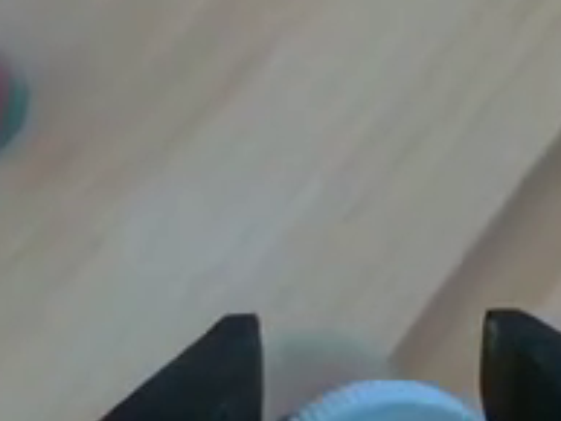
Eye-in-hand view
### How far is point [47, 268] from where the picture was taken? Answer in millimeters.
Around 173 millimeters.

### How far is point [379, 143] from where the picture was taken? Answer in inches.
6.8 inches or so.

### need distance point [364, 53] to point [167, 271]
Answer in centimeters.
About 5.4 centimeters, straight-line.

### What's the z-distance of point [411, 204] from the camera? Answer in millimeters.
171 millimeters or so.

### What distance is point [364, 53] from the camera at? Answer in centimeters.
Roughly 17.5 centimeters.

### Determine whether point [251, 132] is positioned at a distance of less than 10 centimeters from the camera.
No.

